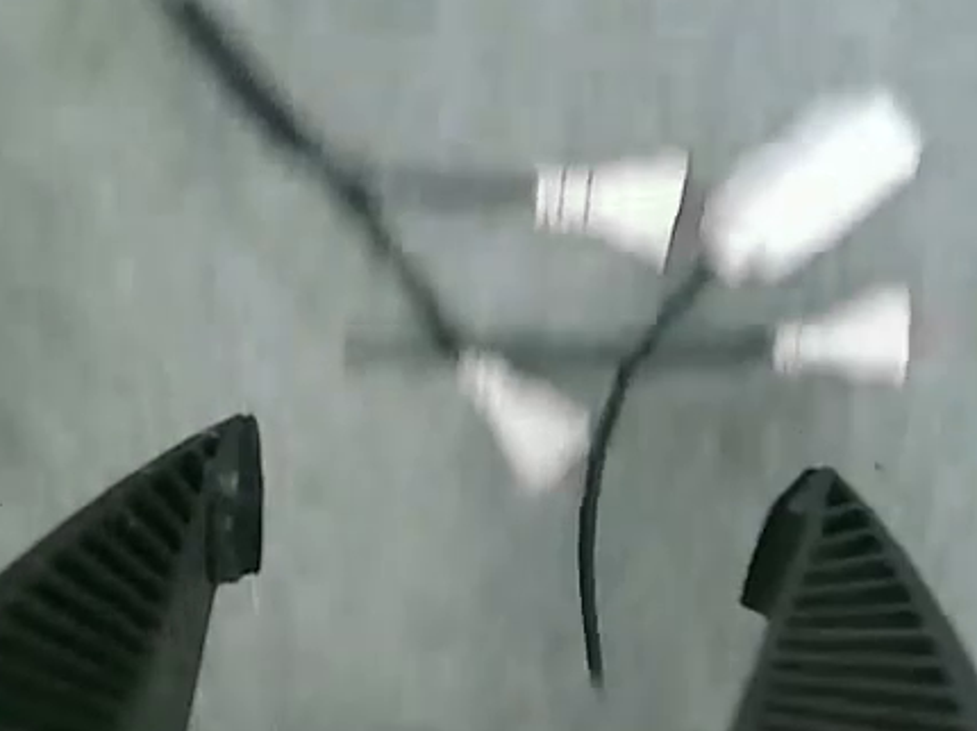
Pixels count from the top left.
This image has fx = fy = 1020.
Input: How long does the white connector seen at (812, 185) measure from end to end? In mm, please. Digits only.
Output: 70
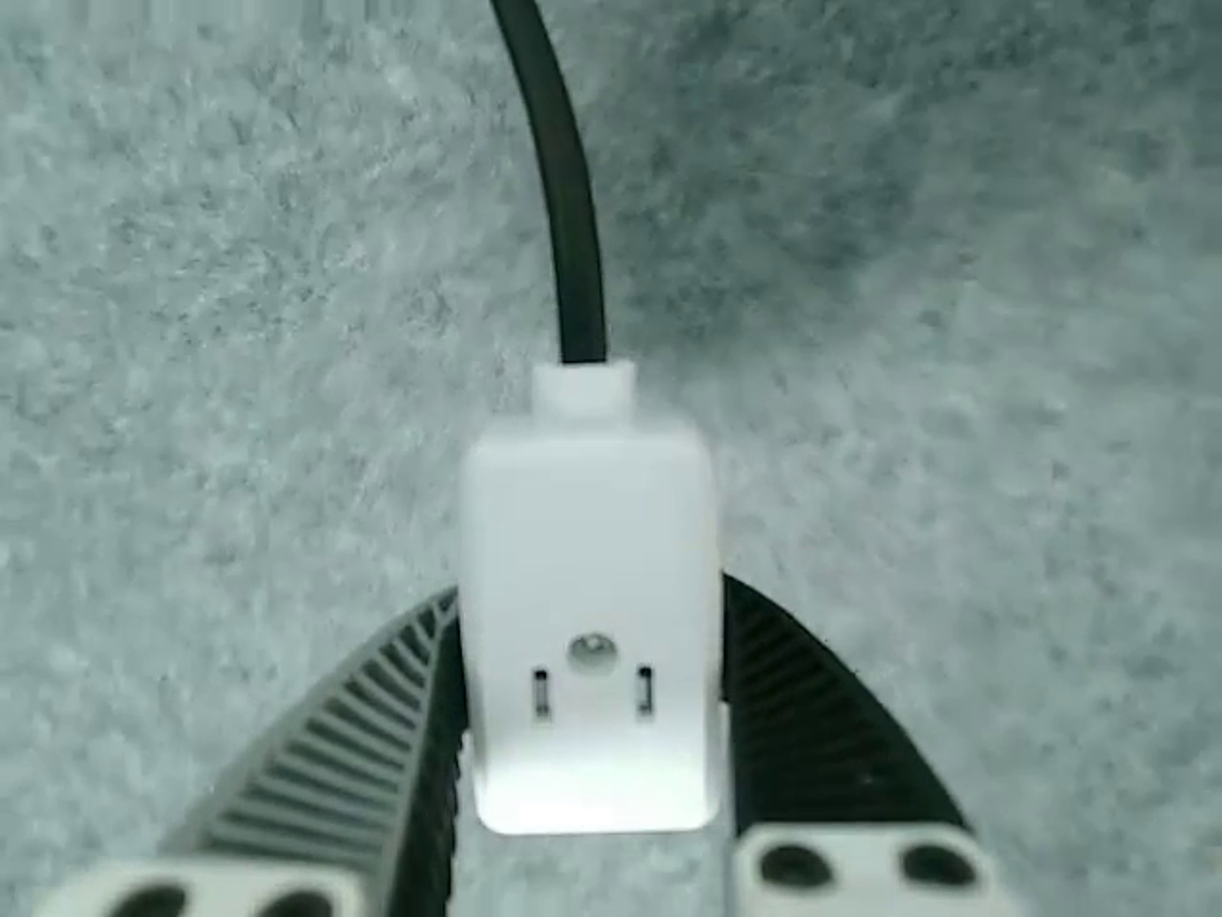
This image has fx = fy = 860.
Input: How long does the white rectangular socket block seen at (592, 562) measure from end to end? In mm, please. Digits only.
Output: 58
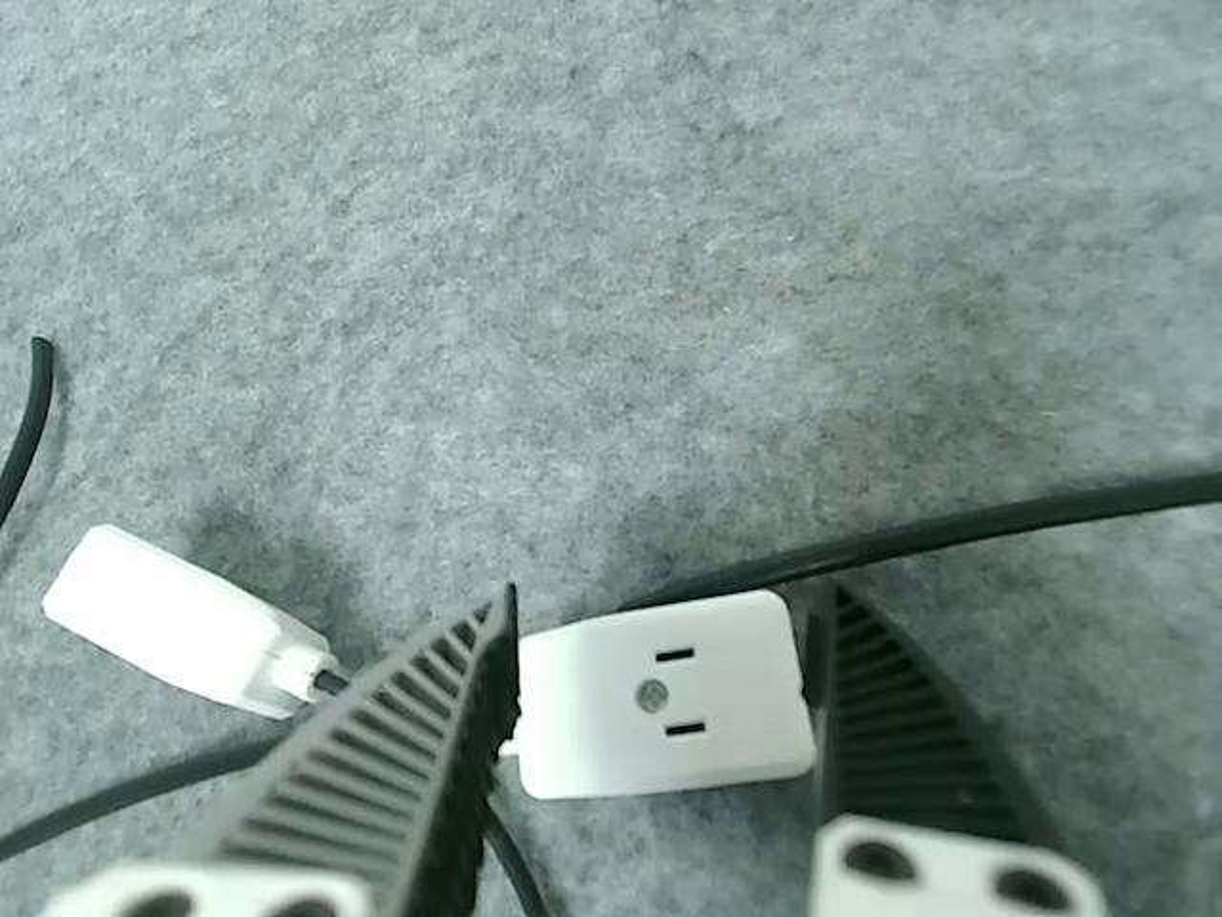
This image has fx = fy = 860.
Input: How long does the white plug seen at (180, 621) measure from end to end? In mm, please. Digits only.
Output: 56
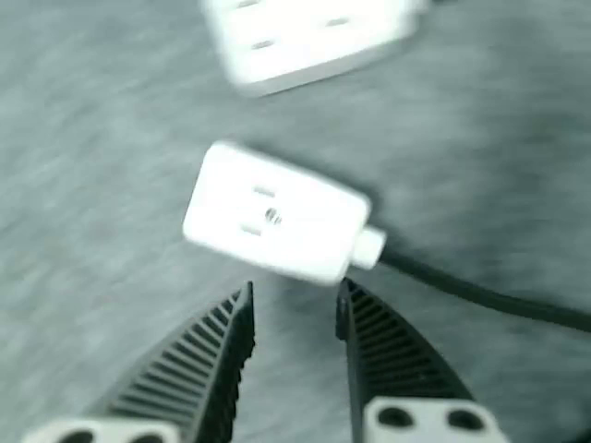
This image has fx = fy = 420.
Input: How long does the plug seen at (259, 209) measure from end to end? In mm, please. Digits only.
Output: 56
